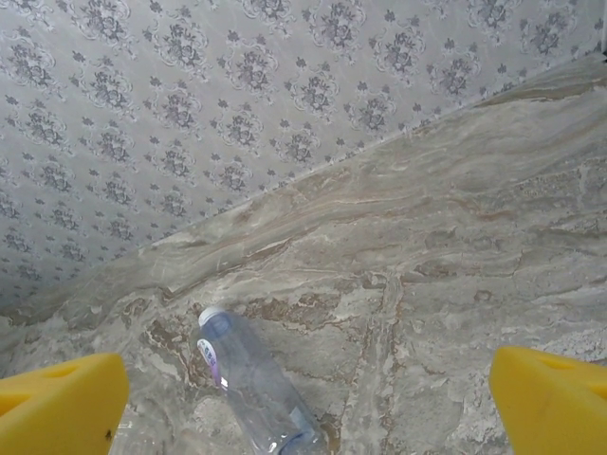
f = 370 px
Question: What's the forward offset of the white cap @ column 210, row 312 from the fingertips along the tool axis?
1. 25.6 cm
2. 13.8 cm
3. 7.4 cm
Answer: 1. 25.6 cm

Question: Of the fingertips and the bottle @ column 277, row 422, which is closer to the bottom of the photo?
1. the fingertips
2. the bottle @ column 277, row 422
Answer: 2. the bottle @ column 277, row 422

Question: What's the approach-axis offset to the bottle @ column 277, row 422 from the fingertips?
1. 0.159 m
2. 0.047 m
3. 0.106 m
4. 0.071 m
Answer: 1. 0.159 m

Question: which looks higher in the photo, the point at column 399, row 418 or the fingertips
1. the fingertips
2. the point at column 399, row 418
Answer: 1. the fingertips

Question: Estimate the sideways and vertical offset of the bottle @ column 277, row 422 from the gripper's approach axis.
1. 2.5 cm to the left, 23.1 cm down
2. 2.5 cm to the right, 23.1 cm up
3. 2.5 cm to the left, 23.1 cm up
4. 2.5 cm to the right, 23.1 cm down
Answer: 1. 2.5 cm to the left, 23.1 cm down

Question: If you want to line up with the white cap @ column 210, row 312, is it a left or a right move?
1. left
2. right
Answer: 1. left

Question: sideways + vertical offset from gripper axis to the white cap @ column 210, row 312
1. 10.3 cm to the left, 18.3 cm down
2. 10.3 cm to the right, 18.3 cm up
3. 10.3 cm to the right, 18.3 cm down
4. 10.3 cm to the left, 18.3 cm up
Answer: 1. 10.3 cm to the left, 18.3 cm down

